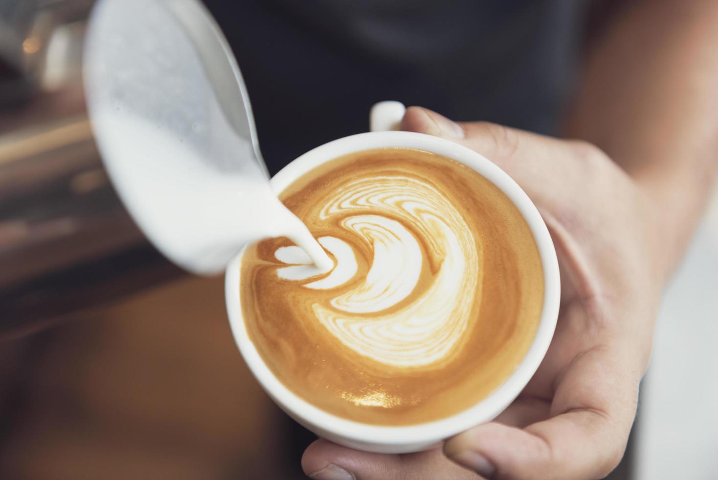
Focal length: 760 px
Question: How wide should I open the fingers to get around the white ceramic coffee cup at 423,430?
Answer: 101 mm

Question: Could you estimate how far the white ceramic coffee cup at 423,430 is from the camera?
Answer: 222 mm

